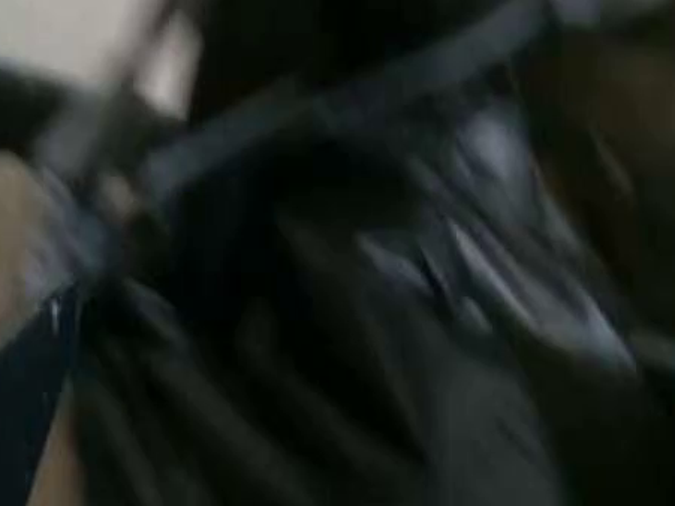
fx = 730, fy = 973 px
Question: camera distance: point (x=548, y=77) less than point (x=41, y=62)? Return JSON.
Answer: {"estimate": true}

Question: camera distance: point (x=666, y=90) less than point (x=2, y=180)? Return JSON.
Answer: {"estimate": true}

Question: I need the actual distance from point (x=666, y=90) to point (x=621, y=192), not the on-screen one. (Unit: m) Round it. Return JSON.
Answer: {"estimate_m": 0.02}

